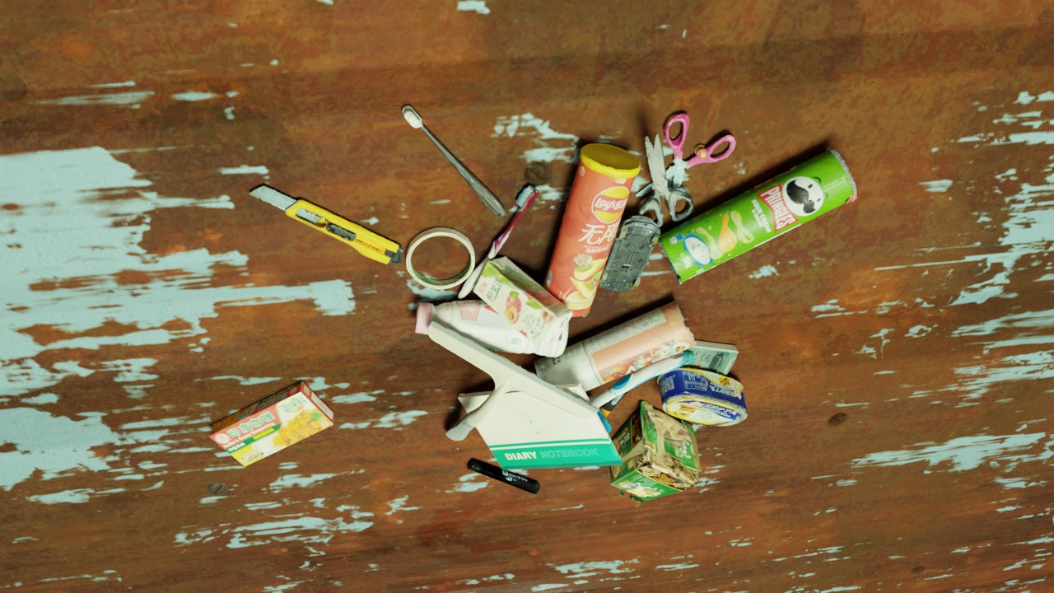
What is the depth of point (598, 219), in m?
0.886
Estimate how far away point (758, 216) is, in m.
0.903
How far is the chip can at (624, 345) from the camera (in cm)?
104.8
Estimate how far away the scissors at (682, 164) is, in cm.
90.9
